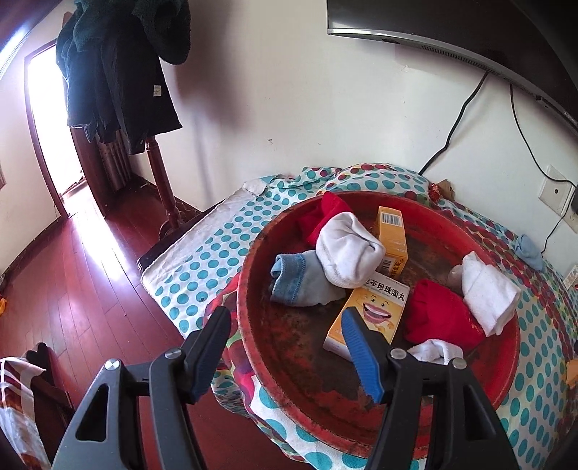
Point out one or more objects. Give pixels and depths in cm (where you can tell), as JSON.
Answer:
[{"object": "grey-blue sock", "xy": [301, 278], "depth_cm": 19.4}, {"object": "red basin", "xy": [507, 364]}, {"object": "rolled white sock", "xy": [349, 250], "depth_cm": 17.5}]

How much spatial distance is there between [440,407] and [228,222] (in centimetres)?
58.1

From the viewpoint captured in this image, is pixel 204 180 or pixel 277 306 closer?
pixel 277 306

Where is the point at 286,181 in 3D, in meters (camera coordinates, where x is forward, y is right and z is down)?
(0.632, 0.003, -0.198)

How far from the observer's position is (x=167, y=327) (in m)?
0.825

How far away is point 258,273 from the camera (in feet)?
0.729

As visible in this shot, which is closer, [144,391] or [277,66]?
[144,391]

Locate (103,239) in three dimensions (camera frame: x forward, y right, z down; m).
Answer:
(1.270, -1.378, -0.074)

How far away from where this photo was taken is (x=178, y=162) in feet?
3.655

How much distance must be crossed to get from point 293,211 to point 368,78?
390 millimetres

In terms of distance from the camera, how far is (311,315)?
213 millimetres

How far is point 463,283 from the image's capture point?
0.178 m

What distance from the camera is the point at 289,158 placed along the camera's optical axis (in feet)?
2.134

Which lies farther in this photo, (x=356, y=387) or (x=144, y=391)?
(x=356, y=387)

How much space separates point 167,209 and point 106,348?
0.751m

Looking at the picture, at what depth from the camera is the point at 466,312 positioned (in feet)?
0.509

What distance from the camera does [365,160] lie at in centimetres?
50.4

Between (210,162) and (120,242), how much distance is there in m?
0.931
